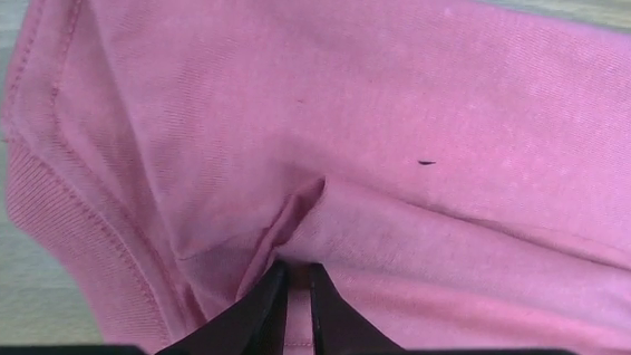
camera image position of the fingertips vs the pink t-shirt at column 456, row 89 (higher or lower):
lower
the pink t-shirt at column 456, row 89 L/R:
right
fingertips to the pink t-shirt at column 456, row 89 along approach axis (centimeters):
4
